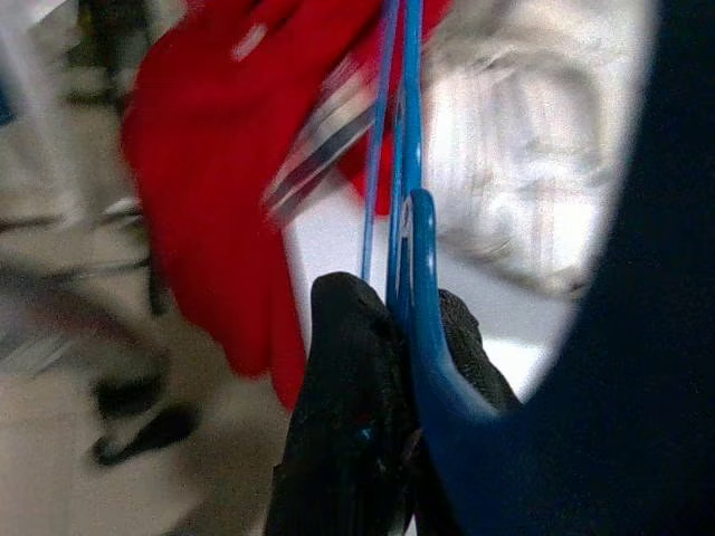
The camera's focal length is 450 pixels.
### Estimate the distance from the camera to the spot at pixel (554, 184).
9.7 inches

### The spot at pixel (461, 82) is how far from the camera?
11.2 inches

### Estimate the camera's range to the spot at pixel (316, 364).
2.7 inches

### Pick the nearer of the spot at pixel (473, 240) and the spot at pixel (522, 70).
The spot at pixel (473, 240)

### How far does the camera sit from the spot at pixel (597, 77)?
11.0 inches

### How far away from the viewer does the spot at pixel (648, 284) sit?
2.0 inches

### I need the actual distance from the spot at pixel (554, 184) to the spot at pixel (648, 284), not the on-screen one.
8.3 inches

